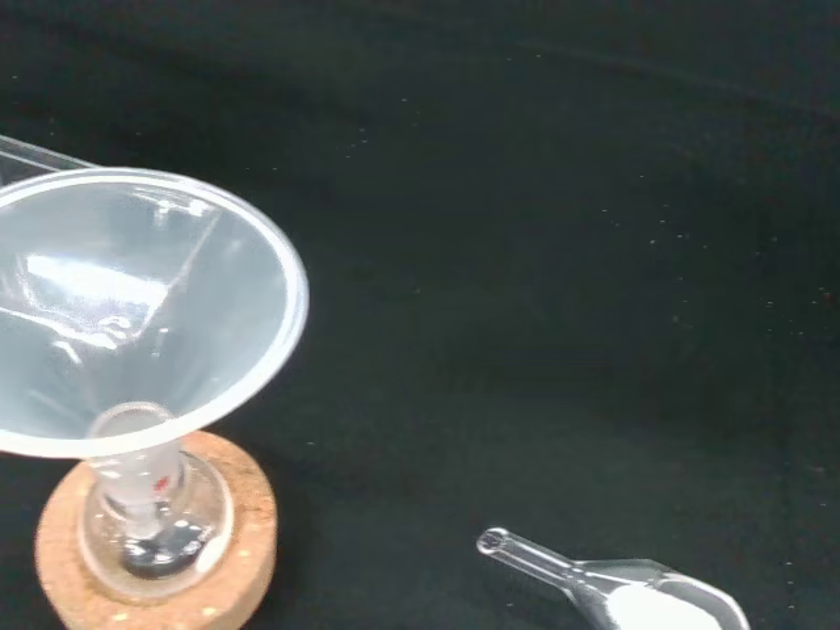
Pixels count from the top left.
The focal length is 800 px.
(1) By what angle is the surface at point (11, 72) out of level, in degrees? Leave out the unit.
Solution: 0
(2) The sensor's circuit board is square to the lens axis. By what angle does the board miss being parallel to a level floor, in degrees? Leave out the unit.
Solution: 40
